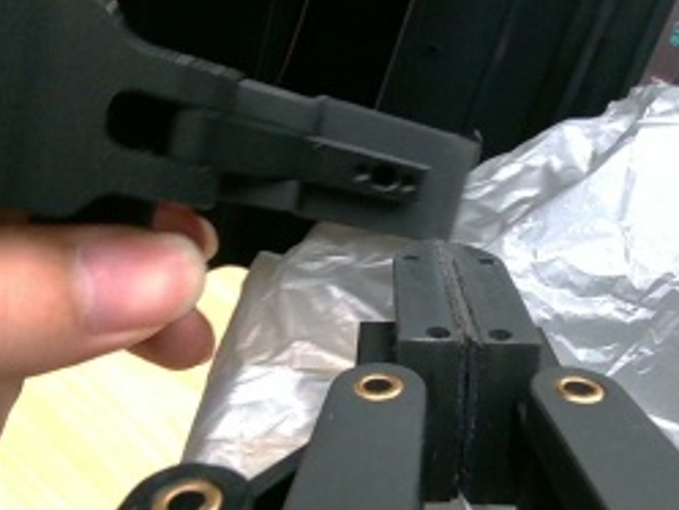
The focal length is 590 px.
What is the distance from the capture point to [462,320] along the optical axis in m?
0.10

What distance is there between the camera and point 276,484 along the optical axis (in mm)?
79

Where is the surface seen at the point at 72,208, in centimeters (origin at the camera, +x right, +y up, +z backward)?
(-2.7, 0.5, -6.4)

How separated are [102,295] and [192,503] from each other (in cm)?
2.6

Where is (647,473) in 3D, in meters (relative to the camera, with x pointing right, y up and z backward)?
(0.036, -0.026, -0.067)

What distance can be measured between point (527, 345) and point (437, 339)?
1.4cm

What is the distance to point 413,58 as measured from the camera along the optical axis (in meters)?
1.52

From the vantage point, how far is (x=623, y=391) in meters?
0.08

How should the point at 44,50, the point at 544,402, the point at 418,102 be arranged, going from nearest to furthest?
the point at 44,50
the point at 544,402
the point at 418,102

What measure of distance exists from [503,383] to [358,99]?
1380mm

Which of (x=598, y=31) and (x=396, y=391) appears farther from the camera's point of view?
(x=598, y=31)

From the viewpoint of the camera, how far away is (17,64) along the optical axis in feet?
0.19

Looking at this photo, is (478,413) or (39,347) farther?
(478,413)

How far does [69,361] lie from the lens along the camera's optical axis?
0.07m

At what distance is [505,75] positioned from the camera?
60.44 inches

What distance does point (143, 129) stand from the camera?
0.07 meters

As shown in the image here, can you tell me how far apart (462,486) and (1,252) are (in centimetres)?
7.6

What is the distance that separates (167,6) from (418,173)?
135.2 centimetres

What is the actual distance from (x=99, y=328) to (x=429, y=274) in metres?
0.07

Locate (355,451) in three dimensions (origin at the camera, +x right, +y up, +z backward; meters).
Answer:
(0.002, -0.024, -0.072)

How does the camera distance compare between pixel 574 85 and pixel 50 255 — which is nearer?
pixel 50 255

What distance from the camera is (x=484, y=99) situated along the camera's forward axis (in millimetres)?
1483

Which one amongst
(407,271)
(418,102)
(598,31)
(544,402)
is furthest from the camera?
(598,31)
